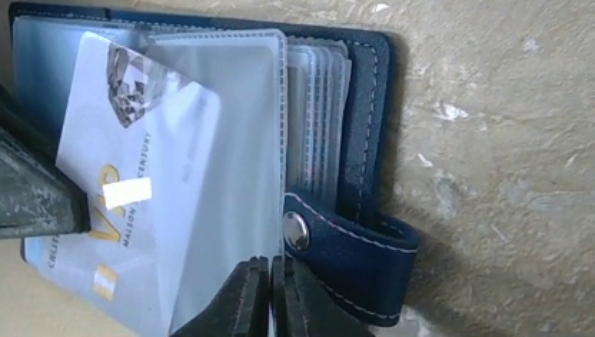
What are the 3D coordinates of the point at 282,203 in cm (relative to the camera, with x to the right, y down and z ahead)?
(-0.4, 0.8, 15.5)

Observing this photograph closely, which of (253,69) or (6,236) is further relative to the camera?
(6,236)

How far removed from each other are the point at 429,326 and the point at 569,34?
2.85 inches

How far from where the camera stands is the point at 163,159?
17.3 cm

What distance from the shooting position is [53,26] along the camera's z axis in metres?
0.20

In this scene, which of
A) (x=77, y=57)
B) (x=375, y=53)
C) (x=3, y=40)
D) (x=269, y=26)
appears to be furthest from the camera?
(x=3, y=40)

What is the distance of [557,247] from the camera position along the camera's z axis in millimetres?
128

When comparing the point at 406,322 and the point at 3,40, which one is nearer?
the point at 406,322

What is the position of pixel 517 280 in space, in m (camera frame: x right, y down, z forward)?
(0.047, 0.024, 0.134)

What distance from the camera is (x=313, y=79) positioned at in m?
0.15

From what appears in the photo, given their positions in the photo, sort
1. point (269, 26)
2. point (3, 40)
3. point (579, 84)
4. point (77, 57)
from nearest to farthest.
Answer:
point (579, 84) < point (269, 26) < point (77, 57) < point (3, 40)

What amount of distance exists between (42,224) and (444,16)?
0.13 metres

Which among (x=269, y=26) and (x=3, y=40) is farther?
(x=3, y=40)

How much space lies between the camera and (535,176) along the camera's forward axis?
5.07 inches

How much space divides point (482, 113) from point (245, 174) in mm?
61

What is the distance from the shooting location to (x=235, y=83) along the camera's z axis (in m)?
0.16

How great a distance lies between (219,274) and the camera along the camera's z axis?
0.17 m

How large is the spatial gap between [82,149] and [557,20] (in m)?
0.14

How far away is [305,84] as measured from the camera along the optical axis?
0.484 ft

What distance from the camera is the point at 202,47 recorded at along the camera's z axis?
16.0 cm

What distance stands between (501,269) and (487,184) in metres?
0.02

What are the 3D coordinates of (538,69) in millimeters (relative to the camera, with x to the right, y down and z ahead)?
(48, -20, 125)

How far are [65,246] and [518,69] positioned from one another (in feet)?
0.51
